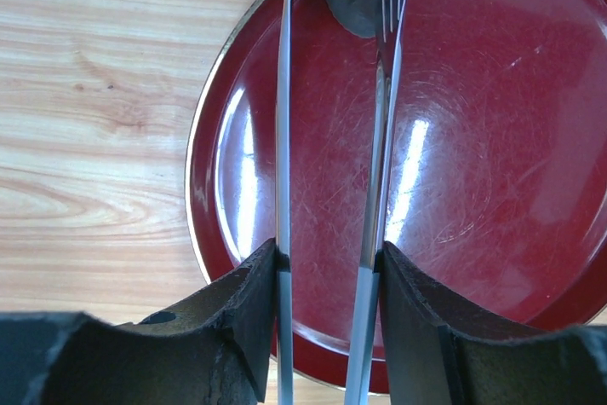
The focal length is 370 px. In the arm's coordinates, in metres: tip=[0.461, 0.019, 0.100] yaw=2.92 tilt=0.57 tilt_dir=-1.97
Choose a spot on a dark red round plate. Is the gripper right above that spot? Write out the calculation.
Dark red round plate: at (528, 155)
Going straight down, the gripper lands at: (314, 188)
Error right in the image ~ 0.137 m
Error up in the image ~ 0.021 m
Image right, in the arm's axes = (cos(yaw), sin(yaw)) = (cos(2.92), sin(2.92)) = (-0.976, 0.220)
Image up, in the arm's axes = (-sin(yaw), cos(yaw)) = (-0.220, -0.976)
Move = error right * image right + error up * image up = 0.137 * (-0.976, 0.220) + 0.021 * (-0.220, -0.976) = (-0.138, 0.010) m
New position = tip + move = (0.461, 0.019) + (-0.138, 0.010) = (0.323, 0.029) m
Length of the move = sqrt((-0.138)**2 + 0.010**2) = 0.138 m
Lined up (within 0.02 m)? 0.138 >= 0.02, so no
